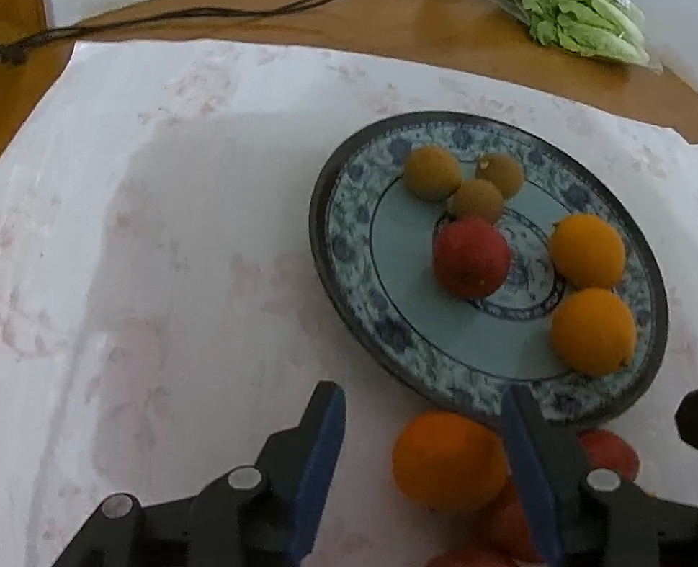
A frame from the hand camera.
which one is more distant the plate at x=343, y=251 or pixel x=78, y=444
plate at x=343, y=251
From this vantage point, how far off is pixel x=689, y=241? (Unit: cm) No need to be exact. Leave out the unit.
23
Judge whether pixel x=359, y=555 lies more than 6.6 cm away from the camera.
Yes
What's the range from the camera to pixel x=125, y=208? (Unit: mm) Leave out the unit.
181
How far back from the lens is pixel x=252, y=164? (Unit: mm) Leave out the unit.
206
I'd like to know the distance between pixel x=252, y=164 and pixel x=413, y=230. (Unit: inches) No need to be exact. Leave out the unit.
3
